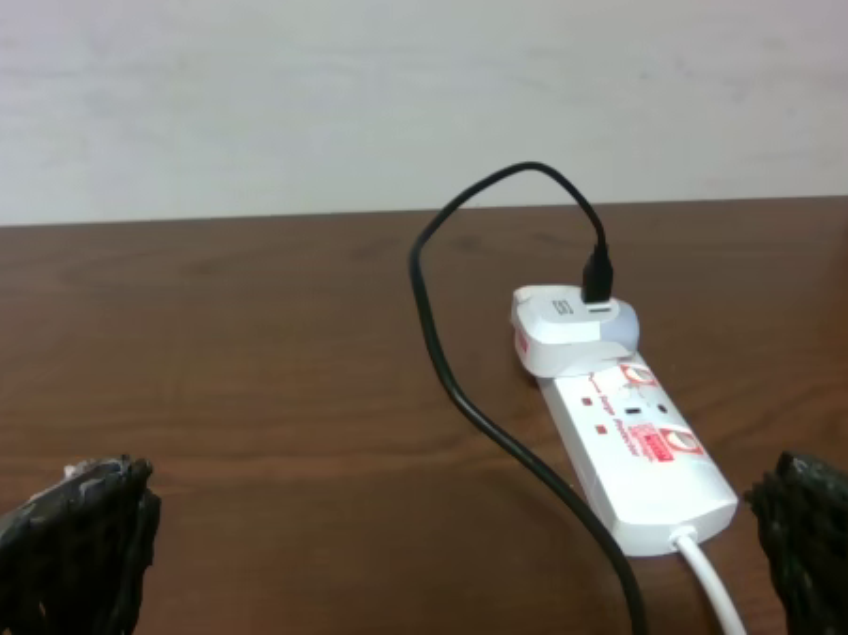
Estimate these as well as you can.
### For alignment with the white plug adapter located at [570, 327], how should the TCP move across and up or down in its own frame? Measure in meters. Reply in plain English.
It's 0.069 m right and 0.089 m down.

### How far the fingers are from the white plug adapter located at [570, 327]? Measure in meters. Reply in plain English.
0.259 m.

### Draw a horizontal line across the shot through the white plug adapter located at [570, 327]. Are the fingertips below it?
Yes.

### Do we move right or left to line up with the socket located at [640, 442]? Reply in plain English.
That's right.

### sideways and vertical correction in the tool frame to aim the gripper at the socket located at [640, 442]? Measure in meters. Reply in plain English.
It's 0.094 m right and 0.119 m down.

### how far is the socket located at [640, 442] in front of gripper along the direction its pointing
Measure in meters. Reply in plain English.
Roughly 0.171 m.

